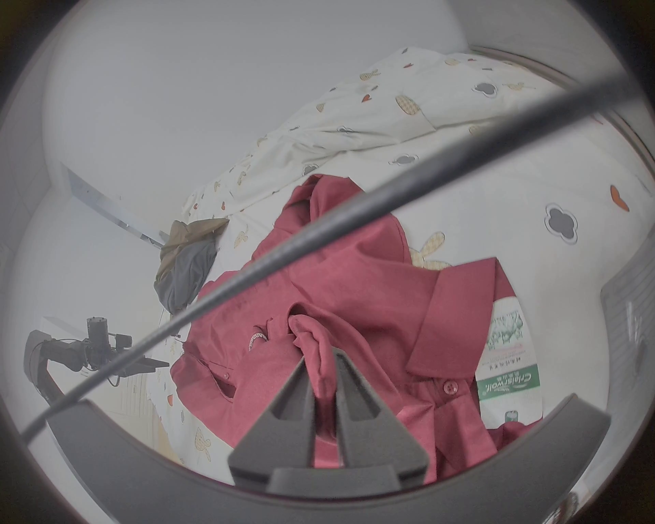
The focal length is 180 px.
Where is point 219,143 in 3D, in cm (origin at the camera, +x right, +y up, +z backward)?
(-62.0, 68.6, -80.4)

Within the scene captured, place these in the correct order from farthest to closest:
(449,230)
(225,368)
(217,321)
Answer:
1. (217,321)
2. (225,368)
3. (449,230)

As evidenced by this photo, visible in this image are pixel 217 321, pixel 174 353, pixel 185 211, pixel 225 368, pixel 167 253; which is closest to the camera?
pixel 225 368

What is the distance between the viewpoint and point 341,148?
1.128ft

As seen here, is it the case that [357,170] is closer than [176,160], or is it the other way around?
[357,170]

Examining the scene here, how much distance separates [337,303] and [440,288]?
0.301 ft

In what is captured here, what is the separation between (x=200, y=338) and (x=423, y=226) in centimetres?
50.4

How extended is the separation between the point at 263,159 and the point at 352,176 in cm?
31.8

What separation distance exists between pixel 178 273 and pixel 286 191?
17.65 inches

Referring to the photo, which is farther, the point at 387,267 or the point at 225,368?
the point at 225,368

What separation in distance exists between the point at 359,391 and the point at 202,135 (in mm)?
1263

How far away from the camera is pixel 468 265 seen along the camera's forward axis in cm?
12.4

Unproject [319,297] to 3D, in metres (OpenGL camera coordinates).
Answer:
(-0.007, -0.034, -0.172)

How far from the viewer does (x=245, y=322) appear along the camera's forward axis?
0.289 m

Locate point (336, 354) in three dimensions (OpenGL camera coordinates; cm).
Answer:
(0.5, -4.7, -8.3)

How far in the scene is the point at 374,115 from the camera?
0.865 ft

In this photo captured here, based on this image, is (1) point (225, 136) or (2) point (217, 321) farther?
(1) point (225, 136)

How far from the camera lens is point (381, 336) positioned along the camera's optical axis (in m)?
0.143

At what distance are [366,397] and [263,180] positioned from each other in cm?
57.6

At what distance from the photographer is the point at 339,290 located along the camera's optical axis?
0.523 ft

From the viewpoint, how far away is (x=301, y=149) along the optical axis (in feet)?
1.258

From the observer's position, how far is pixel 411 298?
0.139 metres

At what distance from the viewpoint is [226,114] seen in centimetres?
66.2
